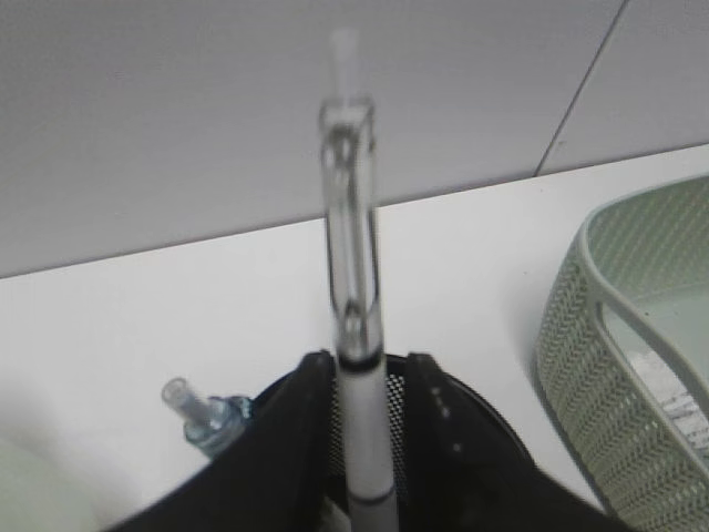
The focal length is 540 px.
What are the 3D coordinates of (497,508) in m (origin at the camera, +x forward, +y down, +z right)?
(0.065, 0.031, 0.017)

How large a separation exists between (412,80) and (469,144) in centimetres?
7.0

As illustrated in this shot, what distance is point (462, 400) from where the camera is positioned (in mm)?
96

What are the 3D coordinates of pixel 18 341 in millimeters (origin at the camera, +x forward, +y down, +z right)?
(244, 43, -149)

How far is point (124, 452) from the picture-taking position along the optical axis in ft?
0.721

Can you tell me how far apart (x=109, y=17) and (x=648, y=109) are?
0.321 metres

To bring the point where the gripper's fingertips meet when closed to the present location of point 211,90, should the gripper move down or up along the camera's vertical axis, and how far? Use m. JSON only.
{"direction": "up", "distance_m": 0.099}

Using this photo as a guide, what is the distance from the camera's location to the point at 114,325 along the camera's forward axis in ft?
0.836

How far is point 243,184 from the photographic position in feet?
0.896

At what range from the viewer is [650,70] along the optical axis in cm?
32.6

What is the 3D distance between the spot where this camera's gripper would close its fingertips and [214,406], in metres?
0.035

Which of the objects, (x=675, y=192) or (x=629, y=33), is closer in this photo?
(x=675, y=192)

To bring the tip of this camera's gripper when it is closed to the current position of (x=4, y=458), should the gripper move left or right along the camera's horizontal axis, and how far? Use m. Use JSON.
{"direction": "left", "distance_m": 0.109}

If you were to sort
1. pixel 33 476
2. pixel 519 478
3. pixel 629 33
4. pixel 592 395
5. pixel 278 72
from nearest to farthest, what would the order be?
pixel 519 478 → pixel 33 476 → pixel 592 395 → pixel 278 72 → pixel 629 33

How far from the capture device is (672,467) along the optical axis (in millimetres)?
171

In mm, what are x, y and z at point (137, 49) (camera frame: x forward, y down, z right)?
(200, -72, -79)

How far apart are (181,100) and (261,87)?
3.4 cm

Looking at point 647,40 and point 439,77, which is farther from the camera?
point 647,40

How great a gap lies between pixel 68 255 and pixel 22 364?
0.054 meters

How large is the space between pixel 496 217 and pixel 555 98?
0.076 metres

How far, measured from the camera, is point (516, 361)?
0.891ft

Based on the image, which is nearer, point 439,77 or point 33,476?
point 33,476

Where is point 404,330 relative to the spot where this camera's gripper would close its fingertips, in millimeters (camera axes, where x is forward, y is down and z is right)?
(156, 8, 23)

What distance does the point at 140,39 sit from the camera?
0.198m

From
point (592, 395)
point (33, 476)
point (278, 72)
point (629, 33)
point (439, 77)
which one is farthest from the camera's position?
point (629, 33)

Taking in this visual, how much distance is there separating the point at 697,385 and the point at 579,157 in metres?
0.236

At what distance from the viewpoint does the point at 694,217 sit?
0.829 feet
